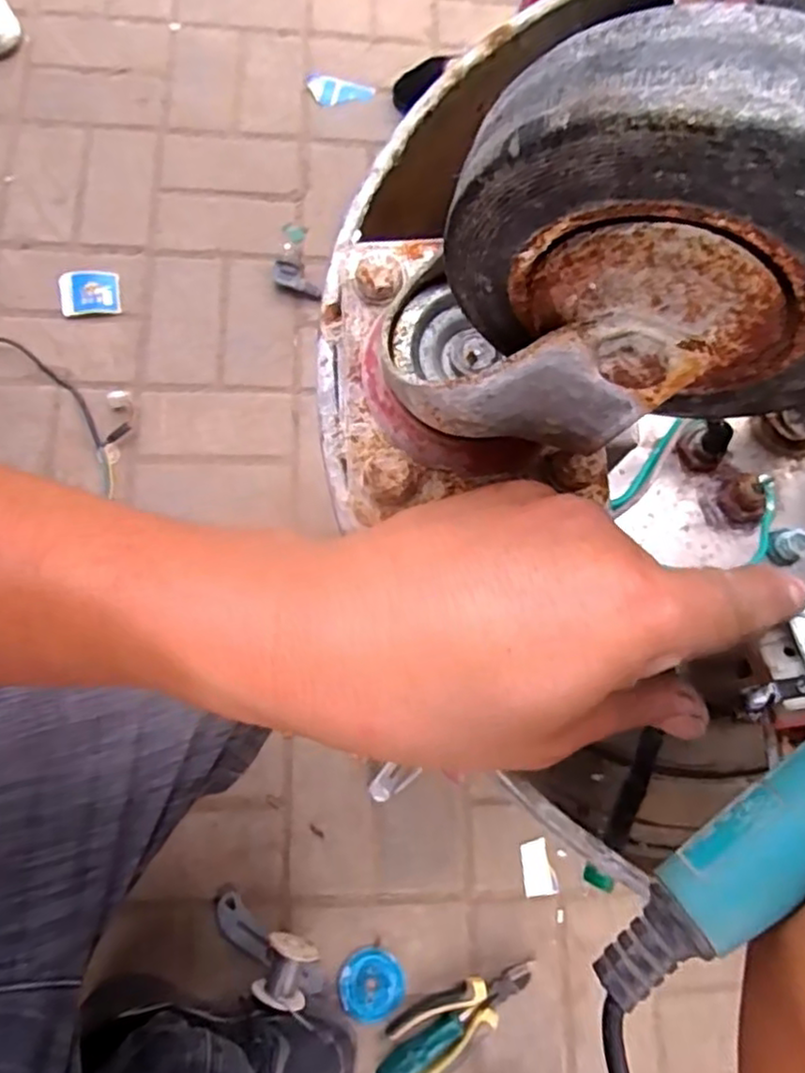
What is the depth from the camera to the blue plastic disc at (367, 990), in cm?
70.8
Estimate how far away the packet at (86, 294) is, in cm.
90.3
